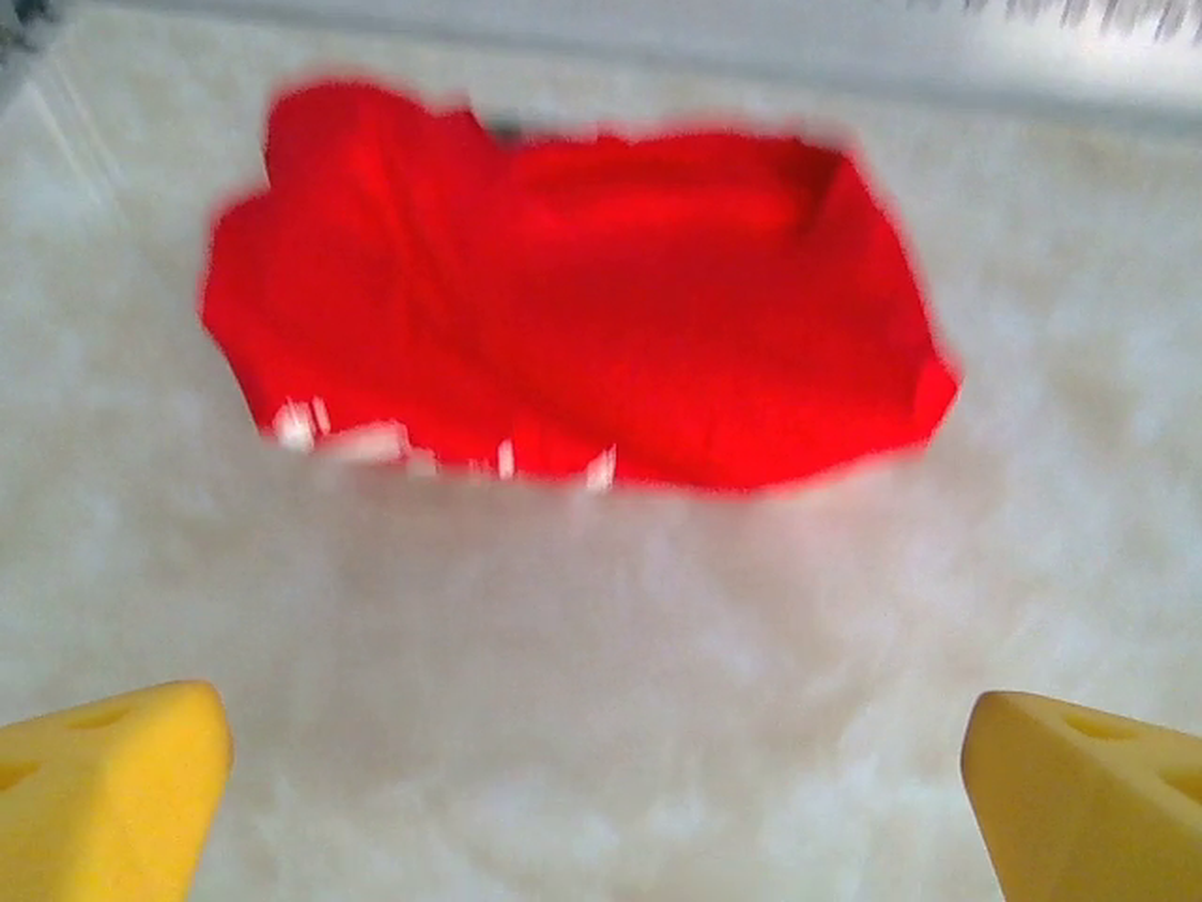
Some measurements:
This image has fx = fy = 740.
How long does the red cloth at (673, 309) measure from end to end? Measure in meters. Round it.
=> 0.22 meters
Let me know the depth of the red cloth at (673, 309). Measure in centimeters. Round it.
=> 25 centimeters
